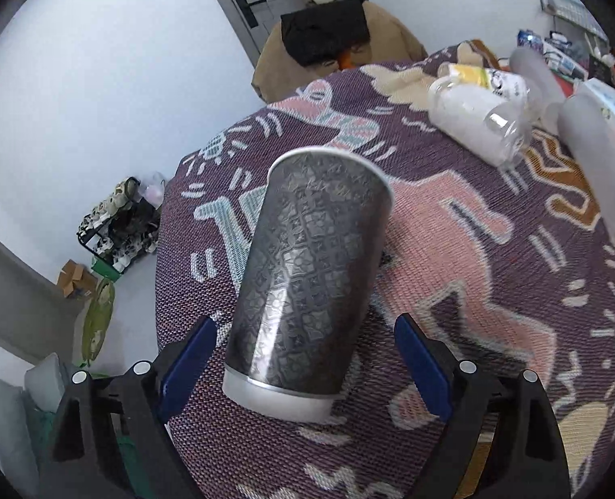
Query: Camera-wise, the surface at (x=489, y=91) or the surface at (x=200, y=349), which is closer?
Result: the surface at (x=200, y=349)
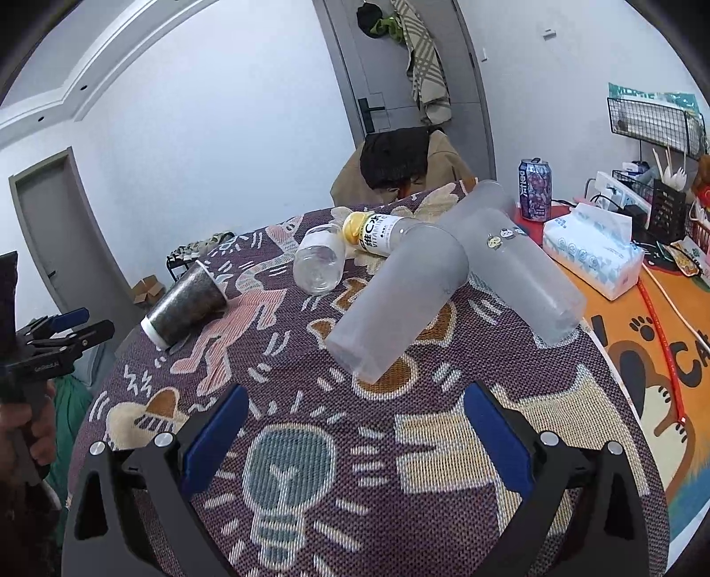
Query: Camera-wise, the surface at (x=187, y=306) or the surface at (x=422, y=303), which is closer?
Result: the surface at (x=422, y=303)
